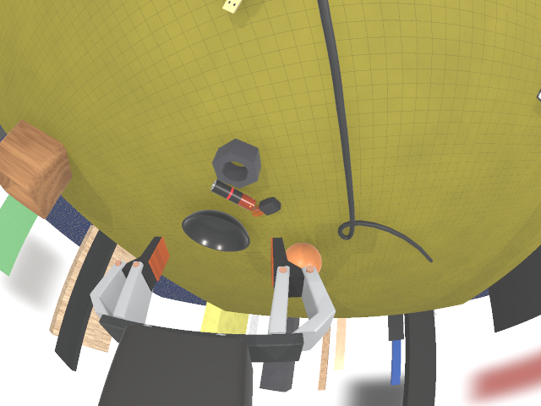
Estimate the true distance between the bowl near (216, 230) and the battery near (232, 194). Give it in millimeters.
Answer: about 104 mm
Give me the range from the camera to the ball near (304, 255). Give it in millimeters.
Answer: about 290 mm
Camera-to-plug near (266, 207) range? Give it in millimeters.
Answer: about 249 mm
